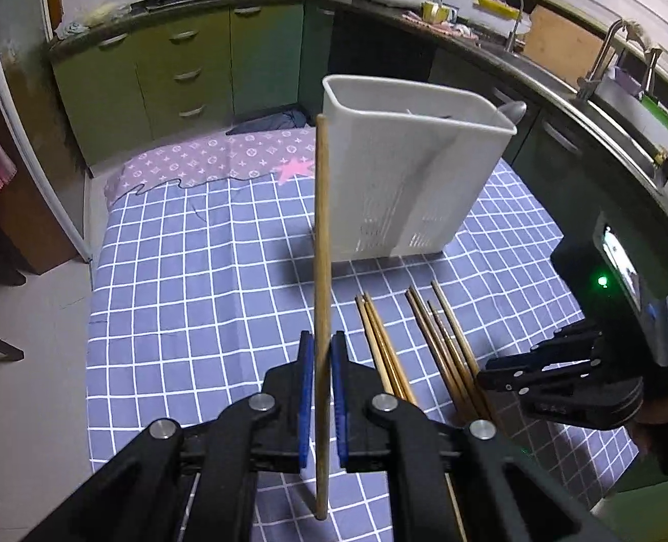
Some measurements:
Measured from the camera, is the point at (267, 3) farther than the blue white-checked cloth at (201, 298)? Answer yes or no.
yes
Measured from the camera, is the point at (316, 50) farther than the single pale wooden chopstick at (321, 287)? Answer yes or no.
yes
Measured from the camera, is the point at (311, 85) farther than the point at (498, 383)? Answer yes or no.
yes
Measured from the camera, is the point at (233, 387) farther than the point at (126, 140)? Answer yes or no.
no
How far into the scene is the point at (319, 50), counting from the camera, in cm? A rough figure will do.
roughly 129 cm
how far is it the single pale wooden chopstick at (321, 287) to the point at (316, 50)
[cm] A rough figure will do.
roughly 163 cm
